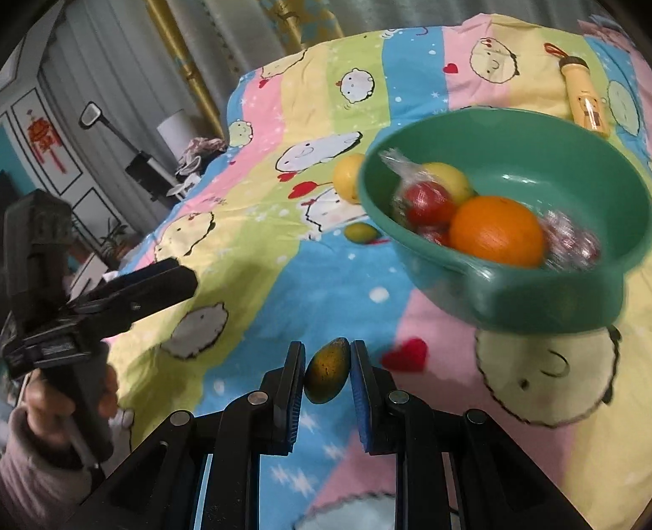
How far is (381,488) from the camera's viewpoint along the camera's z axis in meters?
0.09

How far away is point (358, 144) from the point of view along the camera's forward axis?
15.47 inches

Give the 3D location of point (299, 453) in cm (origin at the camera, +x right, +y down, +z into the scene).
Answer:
(-1.5, 10.5, 11.7)

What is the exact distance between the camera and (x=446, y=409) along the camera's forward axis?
108 millimetres

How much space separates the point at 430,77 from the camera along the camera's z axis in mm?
356

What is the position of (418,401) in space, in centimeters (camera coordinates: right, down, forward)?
(3.1, 4.4, 7.3)

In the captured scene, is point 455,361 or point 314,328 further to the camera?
point 314,328

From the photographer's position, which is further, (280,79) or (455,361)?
(280,79)

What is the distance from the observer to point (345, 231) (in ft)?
0.75

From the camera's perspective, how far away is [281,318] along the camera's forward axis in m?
0.20

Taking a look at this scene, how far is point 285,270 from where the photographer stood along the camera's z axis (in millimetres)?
239

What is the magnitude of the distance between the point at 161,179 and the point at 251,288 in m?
1.34

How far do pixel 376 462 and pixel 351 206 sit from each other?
0.23 metres

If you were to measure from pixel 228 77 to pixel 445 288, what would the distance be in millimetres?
1183

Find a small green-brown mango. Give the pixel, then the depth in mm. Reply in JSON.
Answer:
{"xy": [327, 371], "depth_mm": 104}

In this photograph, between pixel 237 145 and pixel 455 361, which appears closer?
pixel 455 361

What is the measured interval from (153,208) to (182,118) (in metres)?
0.99

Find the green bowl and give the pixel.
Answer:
[551, 305]

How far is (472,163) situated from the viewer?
20.5 cm
